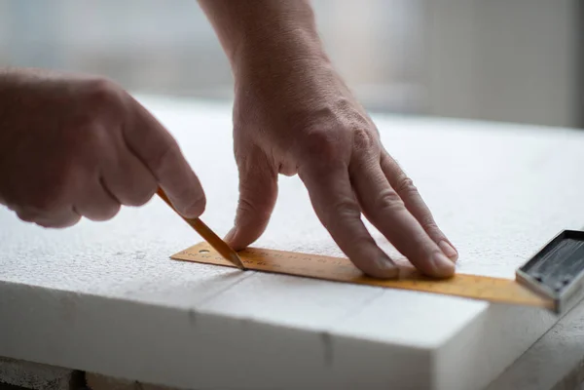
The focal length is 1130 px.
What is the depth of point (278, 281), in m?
0.670
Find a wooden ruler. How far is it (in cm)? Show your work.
Position in the image: (355, 277)
Opposite edges: (171, 256), (551, 300)
Span in the image = sqrt((551 - 171)**2 + (300 - 256)**2) = 383 px
Real span ~ 22.7 cm
Depth = focal length * real span / span in the image = 1130 * 22.7 / 383 = 67.0 cm
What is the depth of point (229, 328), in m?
0.617
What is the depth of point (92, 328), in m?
0.652
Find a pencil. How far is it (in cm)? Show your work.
Position in the image: (208, 235)
Opposite edges: (157, 190), (244, 268)
Span in the image = sqrt((244 - 157)**2 + (268 - 190)**2) = 117 px
Real span ~ 7.2 cm
Depth = focal length * real span / span in the image = 1130 * 7.2 / 117 = 69.5 cm
